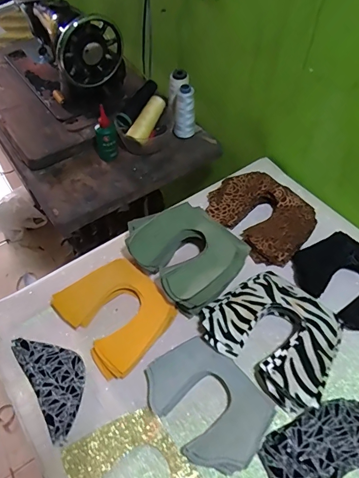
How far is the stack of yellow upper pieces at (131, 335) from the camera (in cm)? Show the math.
Edges: (67, 286), (131, 371)
Physical size ≈ 16.0 cm
Apparent size = √((131 - 67)² + (371 - 286)²) = 106 px
Focal length ≈ 390 px
Depth = focal length × physical size / apparent size = 390 × 16.0 / 106 = 58.9 cm
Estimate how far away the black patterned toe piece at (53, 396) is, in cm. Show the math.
Edges: (17, 338), (63, 442)
Physical size ≈ 15.7 cm
Apparent size = √((63 - 17)² + (442 - 338)²) = 114 px
Depth = focal length × physical size / apparent size = 390 × 15.7 / 114 = 53.7 cm
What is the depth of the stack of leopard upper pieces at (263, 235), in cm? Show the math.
Edges: (226, 178), (298, 250)
Physical size ≈ 18.0 cm
Apparent size = √((298 - 226)² + (250 - 178)²) = 102 px
Depth = focal length × physical size / apparent size = 390 × 18.0 / 102 = 68.8 cm
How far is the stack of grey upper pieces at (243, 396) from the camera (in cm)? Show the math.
Edges: (155, 359), (251, 460)
Physical size ≈ 17.9 cm
Apparent size = √((251 - 155)² + (460 - 359)²) = 139 px
Depth = focal length × physical size / apparent size = 390 × 17.9 / 139 = 50.2 cm
